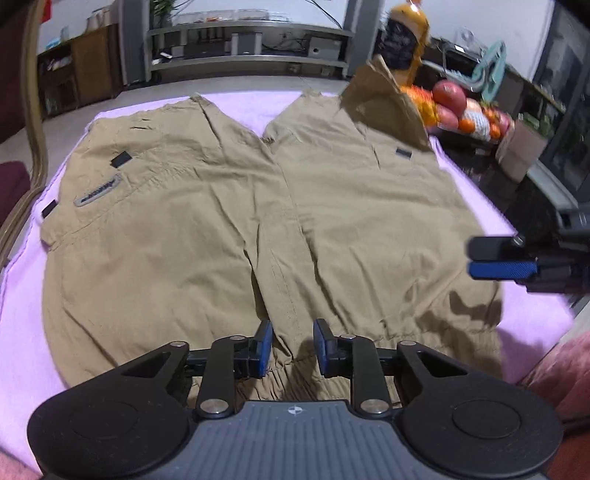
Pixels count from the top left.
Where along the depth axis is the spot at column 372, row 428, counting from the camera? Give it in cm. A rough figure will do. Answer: That's 5 cm.
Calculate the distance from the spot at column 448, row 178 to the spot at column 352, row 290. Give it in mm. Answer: That's roughly 270 mm.
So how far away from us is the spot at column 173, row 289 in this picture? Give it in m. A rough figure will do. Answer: I'd estimate 0.20 m.
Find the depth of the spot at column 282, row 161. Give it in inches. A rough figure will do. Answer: It's roughly 13 in from the lens.
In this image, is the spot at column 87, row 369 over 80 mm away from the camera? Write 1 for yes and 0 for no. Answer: 1
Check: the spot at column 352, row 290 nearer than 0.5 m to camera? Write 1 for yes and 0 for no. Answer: 1
